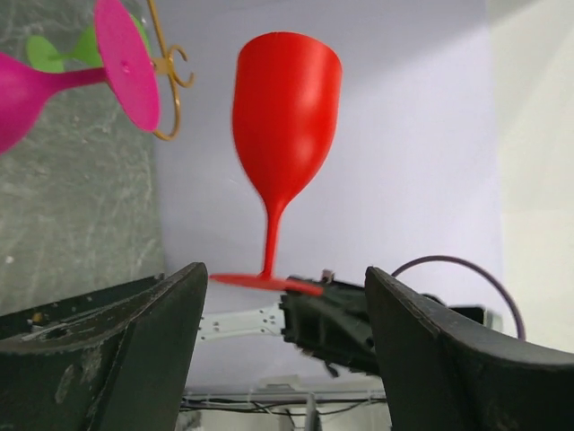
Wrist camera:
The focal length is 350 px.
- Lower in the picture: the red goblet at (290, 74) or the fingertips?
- The fingertips.
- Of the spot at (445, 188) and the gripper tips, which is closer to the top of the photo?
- The spot at (445, 188).
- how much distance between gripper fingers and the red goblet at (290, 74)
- Approx. 13.7 centimeters.
